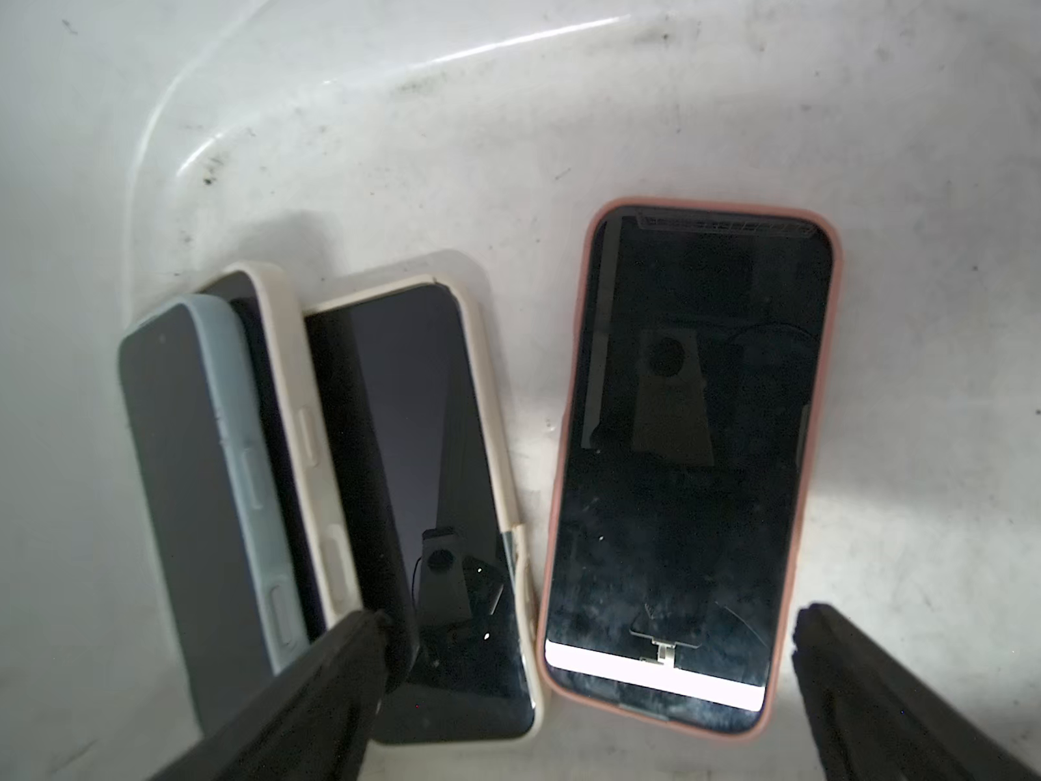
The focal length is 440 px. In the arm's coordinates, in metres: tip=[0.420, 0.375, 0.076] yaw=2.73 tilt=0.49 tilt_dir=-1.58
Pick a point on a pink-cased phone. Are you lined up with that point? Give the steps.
Pink-cased phone: at (691, 459)
Spot straight below the gripper: (617, 553)
Error right in the image ~ 0.023 m
Error up in the image ~ 0.029 m
Image right, in the arm's axes = (cos(yaw), sin(yaw)) = (cos(2.73), sin(2.73)) = (-0.916, 0.400)
Image up, in the arm's axes = (-sin(yaw), cos(yaw)) = (-0.400, -0.916)
Move = error right * image right + error up * image up = 0.023 * (-0.916, 0.400) + 0.029 * (-0.400, -0.916) = (-0.033, -0.017) m
Target = tip + move = (0.420, 0.375) + (-0.033, -0.017) = (0.387, 0.358) m
Length of the move = sqrt((-0.033)**2 + (-0.017)**2) = 0.037 m
Lined up (within 0.02 m)? 0.037 >= 0.02, so no
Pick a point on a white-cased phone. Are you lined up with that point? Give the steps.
White-cased phone: at (427, 474)
Spot straight below the gripper: (617, 553)
Error right in the image ~ -0.064 m
Error up in the image ~ 0.021 m
Image right, in the arm's axes = (cos(yaw), sin(yaw)) = (cos(2.73), sin(2.73)) = (-0.916, 0.400)
Image up, in the arm's axes = (-sin(yaw), cos(yaw)) = (-0.400, -0.916)
Move = error right * image right + error up * image up = -0.064 * (-0.916, 0.400) + 0.021 * (-0.400, -0.916) = (0.050, -0.045) m
Target = tip + move = (0.420, 0.375) + (0.050, -0.045) = (0.470, 0.330) m
Length of the move = sqrt(0.050**2 + (-0.045)**2) = 0.067 m
Lined up (within 0.02 m)? 0.067 >= 0.02, so no
